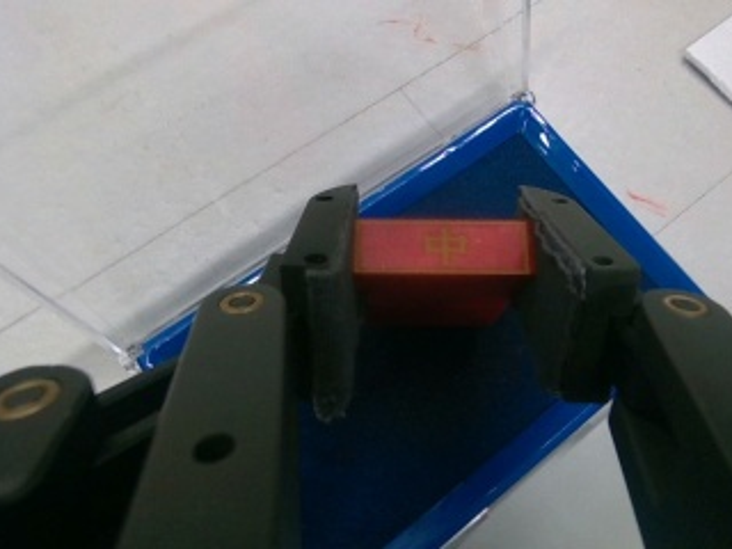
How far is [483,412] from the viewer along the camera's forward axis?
123 millimetres

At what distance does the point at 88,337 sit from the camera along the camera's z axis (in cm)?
14.6

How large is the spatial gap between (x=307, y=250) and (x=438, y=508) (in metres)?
0.073

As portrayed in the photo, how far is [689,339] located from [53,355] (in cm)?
15.5

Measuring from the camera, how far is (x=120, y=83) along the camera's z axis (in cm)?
17.1

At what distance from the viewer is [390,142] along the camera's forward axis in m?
0.163

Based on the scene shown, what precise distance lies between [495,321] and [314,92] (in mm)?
98

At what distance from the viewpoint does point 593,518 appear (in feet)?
0.421

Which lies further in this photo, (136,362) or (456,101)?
(456,101)

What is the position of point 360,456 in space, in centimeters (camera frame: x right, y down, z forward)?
(-0.1, 4.4, 12.1)

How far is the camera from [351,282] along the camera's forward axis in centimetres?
9.4

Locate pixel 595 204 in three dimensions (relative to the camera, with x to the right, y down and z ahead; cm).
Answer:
(6.6, -2.0, 13.8)

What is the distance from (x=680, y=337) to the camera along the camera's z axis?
66 mm

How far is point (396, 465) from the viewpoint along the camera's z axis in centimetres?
12.0

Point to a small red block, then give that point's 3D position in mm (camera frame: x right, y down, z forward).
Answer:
[442, 266], at (15, -2, 97)

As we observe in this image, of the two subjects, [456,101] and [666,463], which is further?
[456,101]

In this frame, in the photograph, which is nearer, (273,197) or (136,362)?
(136,362)

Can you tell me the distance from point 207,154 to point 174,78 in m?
0.032
